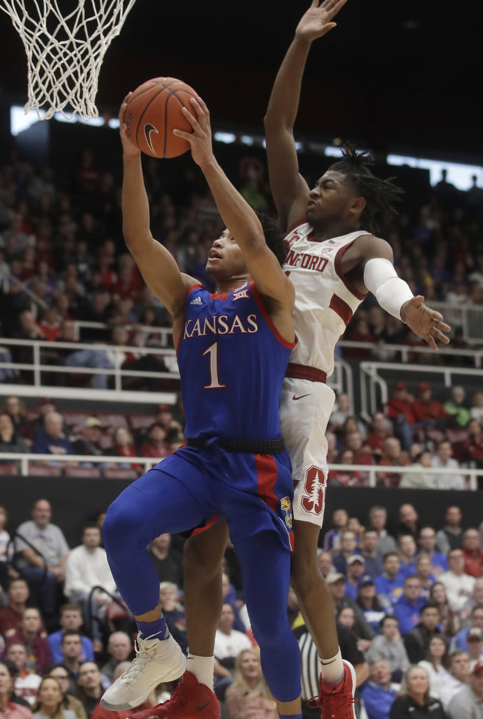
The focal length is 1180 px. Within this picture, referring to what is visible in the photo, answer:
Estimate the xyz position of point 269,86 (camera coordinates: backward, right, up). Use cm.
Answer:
(-2403, 57, 552)

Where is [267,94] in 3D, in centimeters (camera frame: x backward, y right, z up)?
(-2395, 53, 534)

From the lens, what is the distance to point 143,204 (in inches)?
211

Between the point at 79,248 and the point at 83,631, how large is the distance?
7.69 metres

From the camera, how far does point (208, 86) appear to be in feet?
76.4

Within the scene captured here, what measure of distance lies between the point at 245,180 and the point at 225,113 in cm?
249

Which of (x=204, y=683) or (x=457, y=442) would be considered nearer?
(x=204, y=683)

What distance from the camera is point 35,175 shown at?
18812mm

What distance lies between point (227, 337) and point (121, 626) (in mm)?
6300

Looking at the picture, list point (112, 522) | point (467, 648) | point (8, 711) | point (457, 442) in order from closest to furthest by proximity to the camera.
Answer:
point (112, 522) < point (8, 711) < point (467, 648) < point (457, 442)

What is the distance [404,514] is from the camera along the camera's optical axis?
14.1 meters

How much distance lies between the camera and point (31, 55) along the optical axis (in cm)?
644

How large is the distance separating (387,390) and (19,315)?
5.48 m

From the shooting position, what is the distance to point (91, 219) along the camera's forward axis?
18256mm

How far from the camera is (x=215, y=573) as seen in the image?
5448 mm

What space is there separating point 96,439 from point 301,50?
8310 millimetres

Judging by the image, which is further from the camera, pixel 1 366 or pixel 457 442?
pixel 457 442

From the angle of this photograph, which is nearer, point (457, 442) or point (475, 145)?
point (457, 442)

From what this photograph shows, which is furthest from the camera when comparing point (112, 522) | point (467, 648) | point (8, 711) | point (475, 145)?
point (475, 145)

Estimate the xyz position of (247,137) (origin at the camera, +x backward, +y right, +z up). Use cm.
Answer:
(-2370, 11, 444)

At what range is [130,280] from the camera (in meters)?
17.3

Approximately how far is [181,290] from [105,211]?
13.7 meters

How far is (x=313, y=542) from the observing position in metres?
5.40
